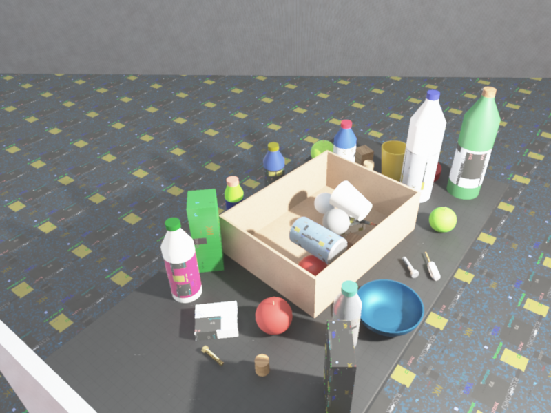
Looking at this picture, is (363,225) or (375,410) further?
(375,410)

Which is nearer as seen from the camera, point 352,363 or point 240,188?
point 352,363

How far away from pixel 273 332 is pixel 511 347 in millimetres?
1164

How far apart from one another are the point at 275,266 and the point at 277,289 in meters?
0.07

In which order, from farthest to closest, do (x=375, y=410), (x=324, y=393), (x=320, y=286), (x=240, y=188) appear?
1. (x=375, y=410)
2. (x=240, y=188)
3. (x=320, y=286)
4. (x=324, y=393)

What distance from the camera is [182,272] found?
3.243 feet

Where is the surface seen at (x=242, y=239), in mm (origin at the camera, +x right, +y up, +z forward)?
(-75, -75, 1067)

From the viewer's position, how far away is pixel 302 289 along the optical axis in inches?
38.69

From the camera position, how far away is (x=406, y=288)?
1.01m

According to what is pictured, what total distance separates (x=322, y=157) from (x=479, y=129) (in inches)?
16.17

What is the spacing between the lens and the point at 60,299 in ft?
6.32

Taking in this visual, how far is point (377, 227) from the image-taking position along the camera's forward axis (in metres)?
1.05

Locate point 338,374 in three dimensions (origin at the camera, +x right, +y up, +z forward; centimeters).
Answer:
(9.7, -25.9, 71.8)

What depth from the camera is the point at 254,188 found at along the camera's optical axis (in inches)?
98.64

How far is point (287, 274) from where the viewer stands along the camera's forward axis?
1.00m

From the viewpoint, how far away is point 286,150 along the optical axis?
9.225ft

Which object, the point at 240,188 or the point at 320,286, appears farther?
the point at 240,188

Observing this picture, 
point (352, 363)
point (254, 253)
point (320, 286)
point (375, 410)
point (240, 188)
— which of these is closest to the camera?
point (352, 363)

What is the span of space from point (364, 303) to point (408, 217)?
0.27 metres

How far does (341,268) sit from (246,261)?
0.24 m

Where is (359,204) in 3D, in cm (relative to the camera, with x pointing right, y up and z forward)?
(20.4, 0.6, 113.1)

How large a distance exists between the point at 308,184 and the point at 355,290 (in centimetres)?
51.2

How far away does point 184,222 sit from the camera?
7.535ft
